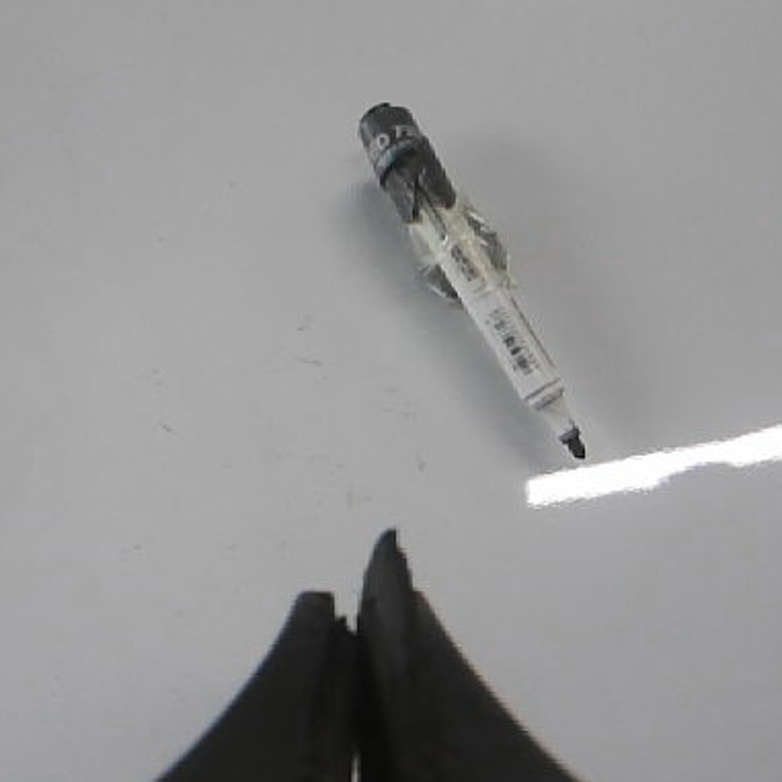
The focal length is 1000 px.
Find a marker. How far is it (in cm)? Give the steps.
Location: (460, 253)
Endpoints: (363, 120), (569, 409)
Span in the image = √((569 − 363)² + (409 − 120)²) = 355 px
Real span ≈ 11.9 cm
Distance from the camera = focal length × real span ÷ span in the image = 1000 × 11.9 ÷ 355 = 33.5 cm
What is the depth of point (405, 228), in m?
0.36
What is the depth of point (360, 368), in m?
0.36
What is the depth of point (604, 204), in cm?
35.3
